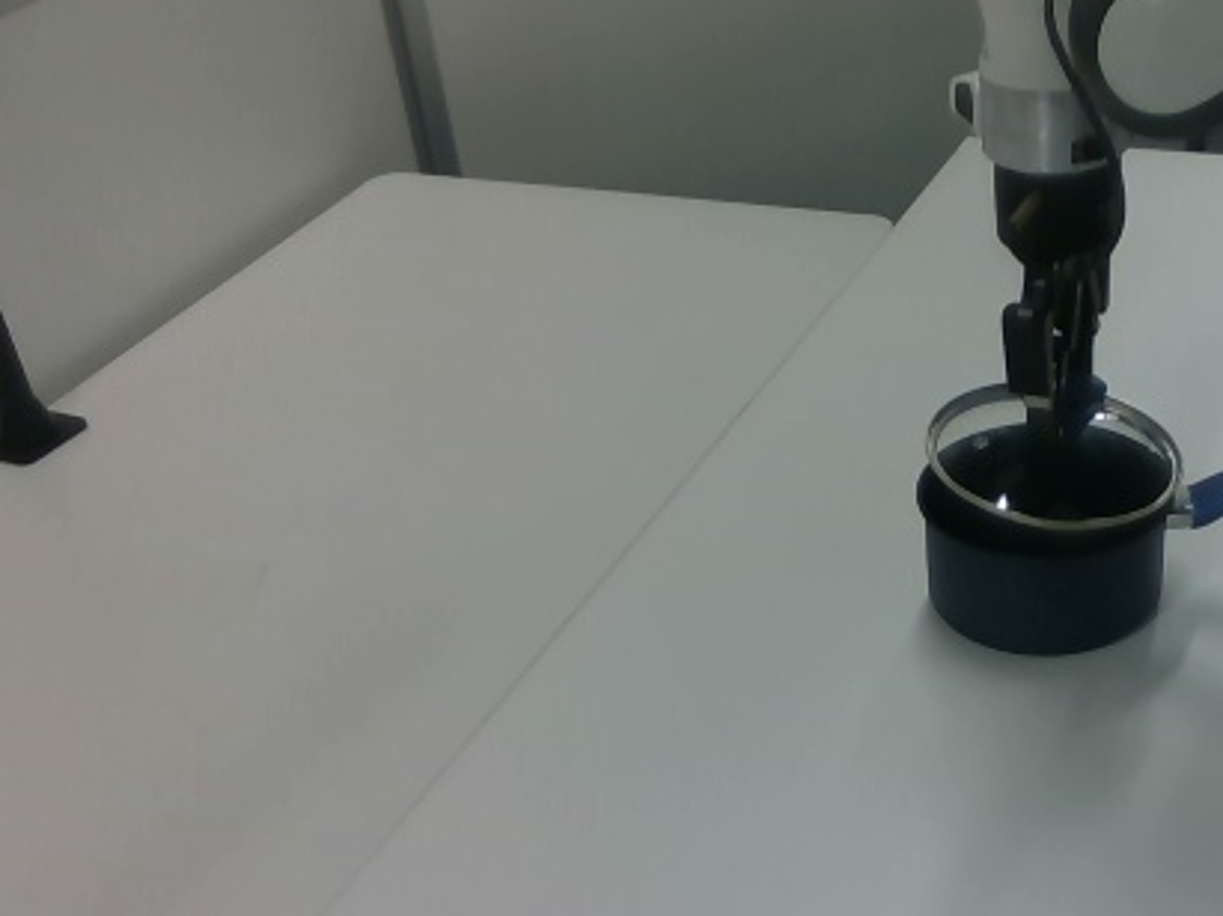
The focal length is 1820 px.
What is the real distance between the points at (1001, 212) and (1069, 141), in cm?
7.1
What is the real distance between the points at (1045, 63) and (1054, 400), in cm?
21.2
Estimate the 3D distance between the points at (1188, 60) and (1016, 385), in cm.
26.2
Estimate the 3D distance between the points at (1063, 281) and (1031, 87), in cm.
12.3
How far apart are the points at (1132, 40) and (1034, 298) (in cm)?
21.4
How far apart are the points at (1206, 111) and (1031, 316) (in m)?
0.190
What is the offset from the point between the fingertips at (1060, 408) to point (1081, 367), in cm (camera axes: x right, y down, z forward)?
1.5, -2.8, 1.1
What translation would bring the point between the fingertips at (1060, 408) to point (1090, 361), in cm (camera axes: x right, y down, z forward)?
2.0, -3.2, 0.6
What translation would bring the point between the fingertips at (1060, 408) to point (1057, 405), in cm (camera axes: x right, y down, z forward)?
-0.7, 0.4, -4.4
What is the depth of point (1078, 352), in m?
1.175
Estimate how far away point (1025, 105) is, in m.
1.011
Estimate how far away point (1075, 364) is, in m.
1.181
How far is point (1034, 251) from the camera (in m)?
1.068
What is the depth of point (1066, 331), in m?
1.099
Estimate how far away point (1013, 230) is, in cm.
107.0
